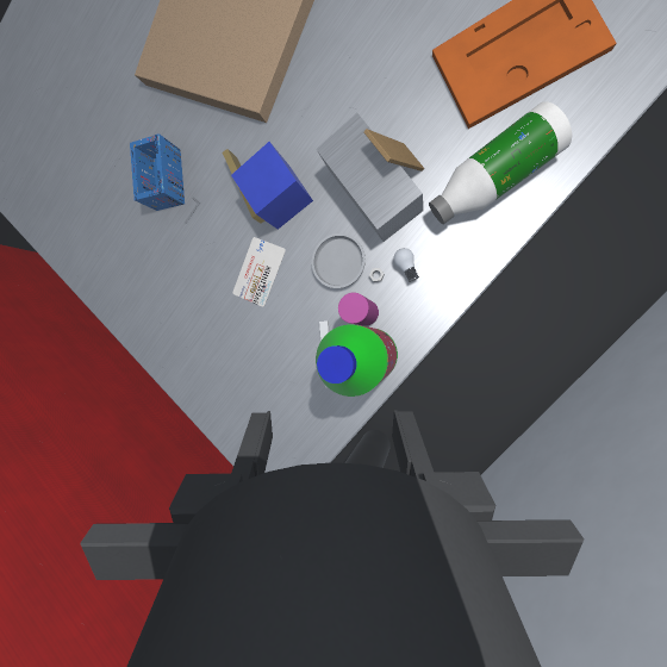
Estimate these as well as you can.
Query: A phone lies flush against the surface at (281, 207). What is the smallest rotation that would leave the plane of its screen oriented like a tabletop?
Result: 90°
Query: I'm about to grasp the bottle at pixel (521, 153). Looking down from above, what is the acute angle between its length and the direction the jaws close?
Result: 34°
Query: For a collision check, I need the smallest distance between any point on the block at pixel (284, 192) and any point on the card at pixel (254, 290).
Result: 21 mm
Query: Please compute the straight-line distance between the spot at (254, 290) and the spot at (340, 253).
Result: 132 mm
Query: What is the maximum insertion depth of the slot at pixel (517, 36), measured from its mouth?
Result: 7 mm
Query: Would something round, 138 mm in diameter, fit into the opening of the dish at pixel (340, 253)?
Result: no
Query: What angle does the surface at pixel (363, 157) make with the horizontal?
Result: 0°
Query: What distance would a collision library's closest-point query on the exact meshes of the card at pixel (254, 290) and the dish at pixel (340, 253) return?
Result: 45 mm
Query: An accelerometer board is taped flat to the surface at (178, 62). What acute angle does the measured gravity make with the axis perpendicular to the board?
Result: 0°
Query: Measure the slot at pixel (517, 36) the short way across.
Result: 28 mm
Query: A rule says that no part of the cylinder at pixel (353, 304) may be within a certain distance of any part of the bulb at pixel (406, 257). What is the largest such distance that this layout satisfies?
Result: 48 mm
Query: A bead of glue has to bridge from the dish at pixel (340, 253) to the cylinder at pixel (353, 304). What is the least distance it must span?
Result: 23 mm
